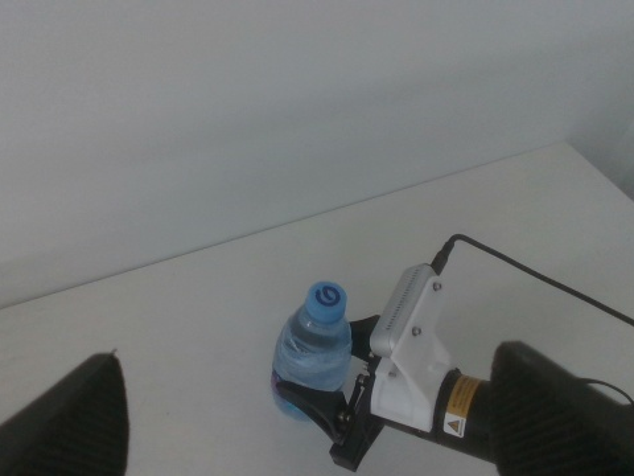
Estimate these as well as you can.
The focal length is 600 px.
(1) In the direction the gripper is pointing, how far off is the bottle at pixel (315, 351)?
Solution: Looks like 0.312 metres.
(2) Would a move to the left bring the gripper in line with the bottle at pixel (315, 351)? Write 1 for yes and 0 for no.
Solution: 0
